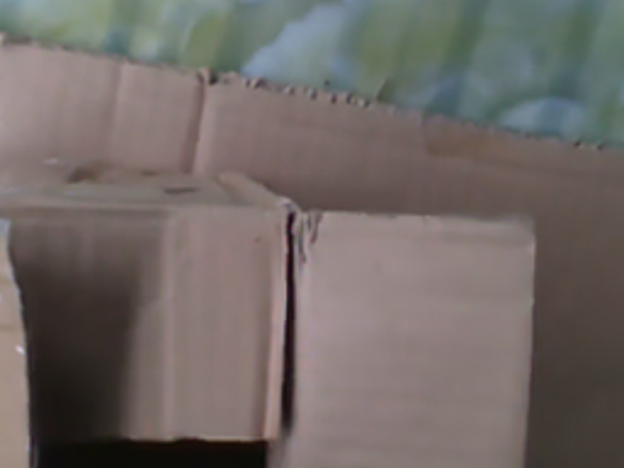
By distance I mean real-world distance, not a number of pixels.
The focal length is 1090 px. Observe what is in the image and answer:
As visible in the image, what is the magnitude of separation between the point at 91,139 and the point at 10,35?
0.045 meters

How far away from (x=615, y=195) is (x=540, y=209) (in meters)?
0.029

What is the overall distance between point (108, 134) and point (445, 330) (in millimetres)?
216

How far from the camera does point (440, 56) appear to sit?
408 millimetres

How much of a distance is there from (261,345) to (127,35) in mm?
214

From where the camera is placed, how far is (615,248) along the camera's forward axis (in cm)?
41.6

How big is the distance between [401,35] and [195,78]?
7.7 centimetres

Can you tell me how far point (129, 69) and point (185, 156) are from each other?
3.6cm

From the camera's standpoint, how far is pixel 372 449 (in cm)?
21.1

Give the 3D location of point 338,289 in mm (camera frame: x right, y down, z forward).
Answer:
(5, 11, 211)

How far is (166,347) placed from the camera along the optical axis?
21.5cm

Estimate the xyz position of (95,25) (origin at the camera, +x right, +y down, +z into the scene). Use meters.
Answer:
(-0.077, -0.075, 0.397)

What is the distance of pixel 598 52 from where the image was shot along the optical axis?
0.413 meters

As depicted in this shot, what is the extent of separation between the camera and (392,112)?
0.404 metres

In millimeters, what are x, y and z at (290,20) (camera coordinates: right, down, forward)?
(-8, -77, 402)

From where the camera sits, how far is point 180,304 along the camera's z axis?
214mm

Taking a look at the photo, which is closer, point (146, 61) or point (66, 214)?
point (66, 214)

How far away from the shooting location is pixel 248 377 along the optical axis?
21.4 cm

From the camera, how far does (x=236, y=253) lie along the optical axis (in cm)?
21.3

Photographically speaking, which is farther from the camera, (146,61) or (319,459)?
(146,61)
